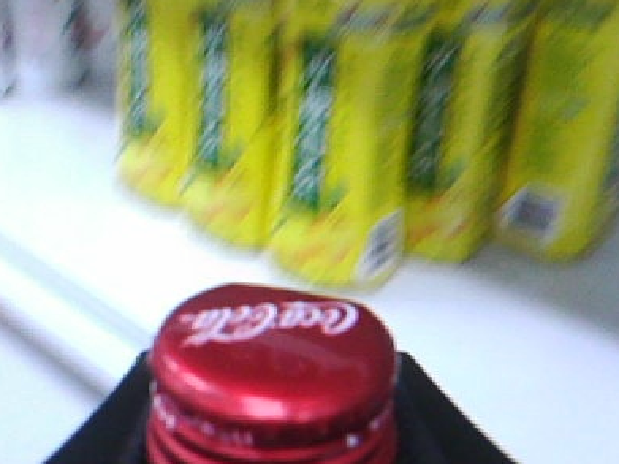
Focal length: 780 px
Query: Please tell me the depth of the point at (x=258, y=399) as seen from the camera. Round it.
Result: 3 in
Query: Please tell me the depth of the point at (x=437, y=148) as seen from the camera. Round it.
Result: 16 in
Query: Please tell me the depth of the point at (x=133, y=227) as seen from the camera. Round it.
Result: 19 in
Query: Please tell me the depth of the point at (x=356, y=295) as seen from the camera. Round it.
Result: 17 in
Query: Please tell me the depth of the point at (x=189, y=255) as seen from the camera. Round it.
Result: 18 in
Query: Please tell me the depth of the point at (x=56, y=279) as seen from the camera. Round it.
Result: 17 in
Query: Where along the depth axis is the point at (x=390, y=159), counting from the camera? Round it.
Result: 15 in
Query: Now find how far the point at (x=356, y=295) is from the point at (x=133, y=227). Round it.
Result: 6 in
